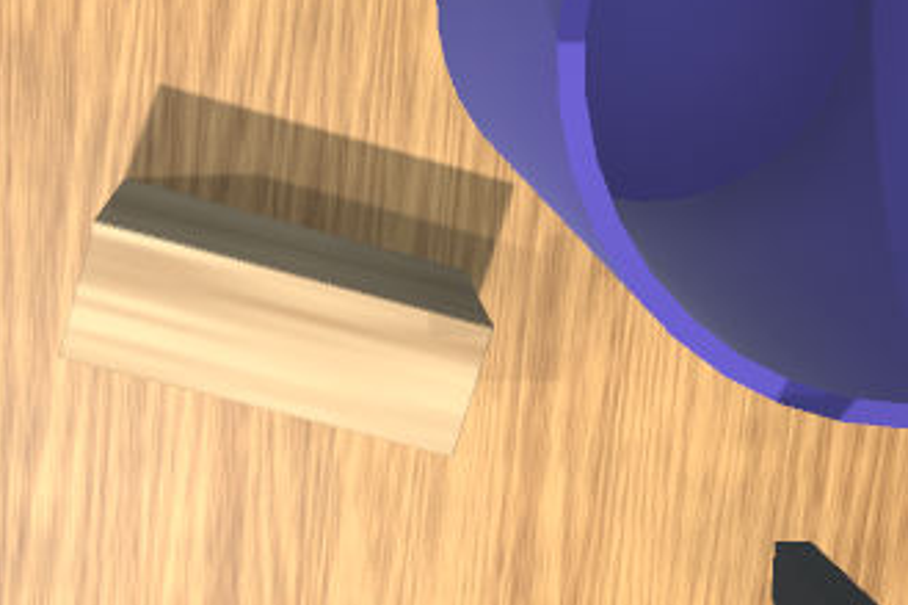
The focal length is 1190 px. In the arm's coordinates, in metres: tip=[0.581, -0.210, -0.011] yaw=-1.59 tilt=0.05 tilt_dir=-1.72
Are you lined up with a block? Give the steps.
Block: at (277, 319)
Spot straight below the gripper: (333, 315)
Error right in the image ≈ -0.009 m
Error up in the image ≈ 0.000 m
Image right, in the arm's axes = (cos(yaw), sin(yaw)) = (cos(-1.59), sin(-1.59)) = (-0.019, -1.000)
Image up, in the arm's axes = (-sin(yaw), cos(yaw)) = (1.000, -0.019)
Move = error right × image right + error up × image up = -0.009 × (-0.019, -1.000) + 0.000 × (1.000, -0.019) = (0.000, 0.009) m
Target = tip + move = (0.581, -0.210) + (0.000, 0.009) = (0.581, -0.201) m
Distance to move = √(0.000² + 0.009²) = 0.009 m
Lined up (within 0.02 m)? 0.009 < 0.02, so yes
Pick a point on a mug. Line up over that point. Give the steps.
Mug: at (901, 12)
Spot straight below the gripper: (333, 315)
Error right in the image ≈ 0.108 m
Error up in the image ≈ 0.052 m
Image right, in the arm's axes = (cos(yaw), sin(yaw)) = (cos(-1.59), sin(-1.59)) = (-0.019, -1.000)
Image up, in the arm's axes = (-sin(yaw), cos(yaw)) = (1.000, -0.019)
Move = error right × image right + error up × image up = 0.108 × (-0.019, -1.000) + 0.052 × (1.000, -0.019) = (0.050, -0.109) m
Target = tip + move = (0.581, -0.210) + (0.050, -0.109) = (0.631, -0.319) m
Distance to move = √(0.050² + (-0.109)²) = 0.120 m
Lined up before the move (within 0.02 m)? 0.120 ≥ 0.02, so no
